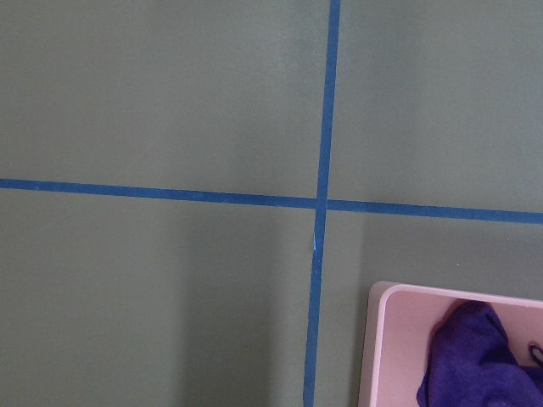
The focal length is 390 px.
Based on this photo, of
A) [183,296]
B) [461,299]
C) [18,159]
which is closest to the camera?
[461,299]

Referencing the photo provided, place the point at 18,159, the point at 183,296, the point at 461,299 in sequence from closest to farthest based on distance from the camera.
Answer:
the point at 461,299 → the point at 183,296 → the point at 18,159

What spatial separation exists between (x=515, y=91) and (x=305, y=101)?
19.6 cm

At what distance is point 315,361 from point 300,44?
0.306m

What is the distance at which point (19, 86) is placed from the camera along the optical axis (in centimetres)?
41.3

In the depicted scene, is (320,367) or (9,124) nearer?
(320,367)

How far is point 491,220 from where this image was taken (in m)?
0.360

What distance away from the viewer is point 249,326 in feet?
1.224

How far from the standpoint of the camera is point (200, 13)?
1.311 feet

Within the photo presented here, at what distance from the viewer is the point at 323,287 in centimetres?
36.9

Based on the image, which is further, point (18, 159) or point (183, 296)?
point (18, 159)

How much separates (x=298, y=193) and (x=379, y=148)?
0.290ft

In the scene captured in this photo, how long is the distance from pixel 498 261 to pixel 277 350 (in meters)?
0.218

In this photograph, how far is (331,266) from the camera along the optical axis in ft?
1.213

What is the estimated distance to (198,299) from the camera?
1.245 feet

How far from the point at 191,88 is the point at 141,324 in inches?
9.40

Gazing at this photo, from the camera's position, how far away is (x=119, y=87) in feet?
1.320

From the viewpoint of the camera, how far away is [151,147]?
1.295 ft

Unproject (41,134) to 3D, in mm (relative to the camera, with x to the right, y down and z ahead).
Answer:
(-240, -71, 407)

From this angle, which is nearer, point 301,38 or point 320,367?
point 320,367

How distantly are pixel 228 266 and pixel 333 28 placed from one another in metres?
0.255

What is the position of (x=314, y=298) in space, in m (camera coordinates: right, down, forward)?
(0.039, 0.091, 0.369)

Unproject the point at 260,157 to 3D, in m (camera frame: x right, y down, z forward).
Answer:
(-0.011, -0.044, 0.384)
